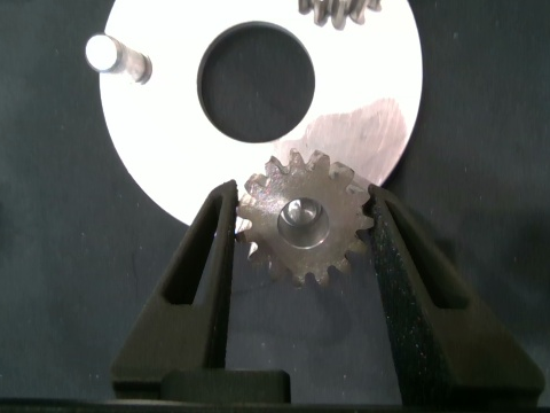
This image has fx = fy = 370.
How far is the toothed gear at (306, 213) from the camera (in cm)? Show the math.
Physical span: about 3.7 cm
Edge pixels: (288, 273), (324, 154)
Apparent span = sqrt((324 - 288)^2 + (273 - 154)^2) = 124 px
Depth = focal length * physical span / apparent span = 370 * 3.7 / 124 = 11.0 cm
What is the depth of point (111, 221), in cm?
17.9
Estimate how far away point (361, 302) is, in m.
0.176
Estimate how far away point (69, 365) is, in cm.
19.3
